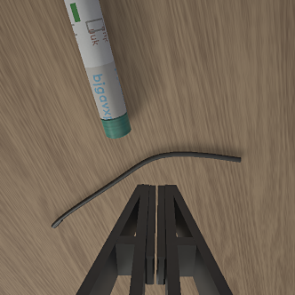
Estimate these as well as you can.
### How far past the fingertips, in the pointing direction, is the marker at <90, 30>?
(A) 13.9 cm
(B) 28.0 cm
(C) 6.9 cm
C

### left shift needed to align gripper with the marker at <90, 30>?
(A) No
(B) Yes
B

